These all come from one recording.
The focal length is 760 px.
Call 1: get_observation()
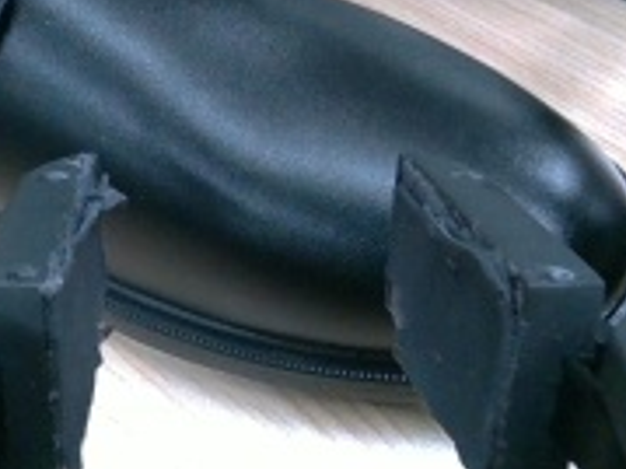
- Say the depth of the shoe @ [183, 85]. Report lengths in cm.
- 14 centimeters.
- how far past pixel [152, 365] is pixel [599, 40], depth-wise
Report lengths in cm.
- 5 centimeters.
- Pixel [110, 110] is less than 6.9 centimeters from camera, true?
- Nope.
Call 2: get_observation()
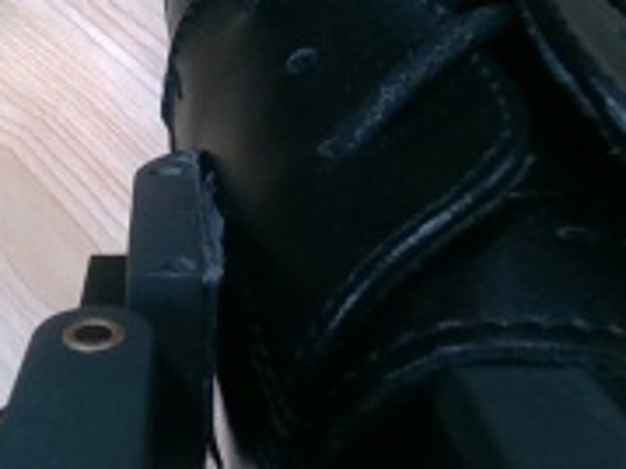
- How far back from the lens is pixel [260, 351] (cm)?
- 8 centimeters.
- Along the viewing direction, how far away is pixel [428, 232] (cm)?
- 8 centimeters.
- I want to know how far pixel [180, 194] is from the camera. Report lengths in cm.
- 9 centimeters.
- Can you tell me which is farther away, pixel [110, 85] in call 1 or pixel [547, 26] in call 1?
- Pixel [547, 26] in call 1.
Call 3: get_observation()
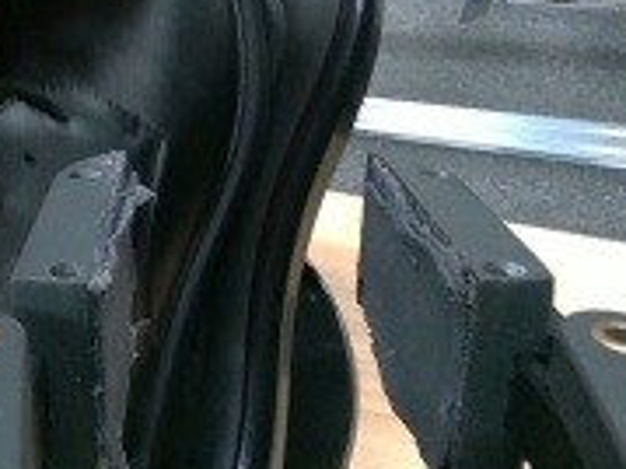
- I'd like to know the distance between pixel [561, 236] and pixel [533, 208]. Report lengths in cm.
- 86 centimeters.
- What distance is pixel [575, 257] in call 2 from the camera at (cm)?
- 8 centimeters.
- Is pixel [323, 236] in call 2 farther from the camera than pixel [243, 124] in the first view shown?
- Nope.
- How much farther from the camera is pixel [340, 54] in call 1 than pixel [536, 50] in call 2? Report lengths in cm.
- 7 centimeters.
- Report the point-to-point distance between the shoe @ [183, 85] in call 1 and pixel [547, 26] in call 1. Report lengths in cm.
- 13 centimeters.
